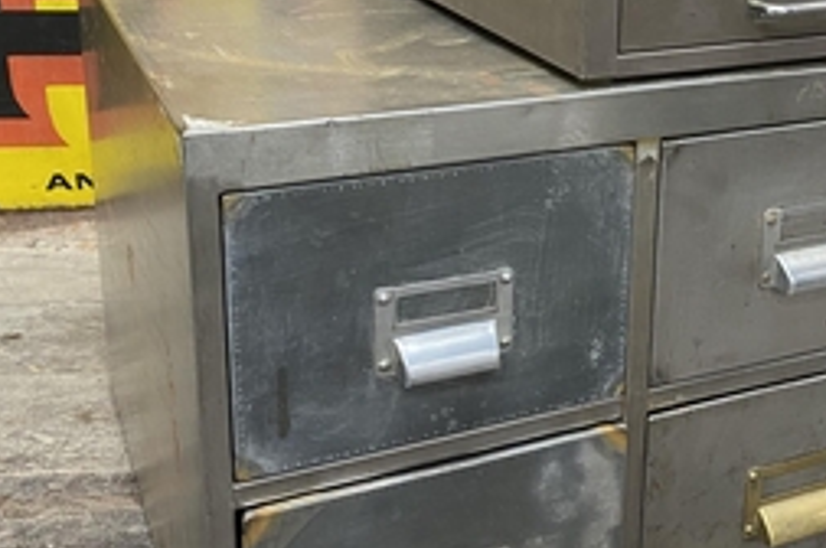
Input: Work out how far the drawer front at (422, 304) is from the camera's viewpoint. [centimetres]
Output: roughly 101.5cm
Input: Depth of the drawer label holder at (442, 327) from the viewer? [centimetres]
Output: roughly 102.1cm
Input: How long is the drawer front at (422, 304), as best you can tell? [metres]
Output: roughly 0.222m
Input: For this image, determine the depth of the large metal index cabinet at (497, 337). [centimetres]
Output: roughly 103.2cm
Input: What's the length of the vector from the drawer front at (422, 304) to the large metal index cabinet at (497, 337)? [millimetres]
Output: roughly 47mm
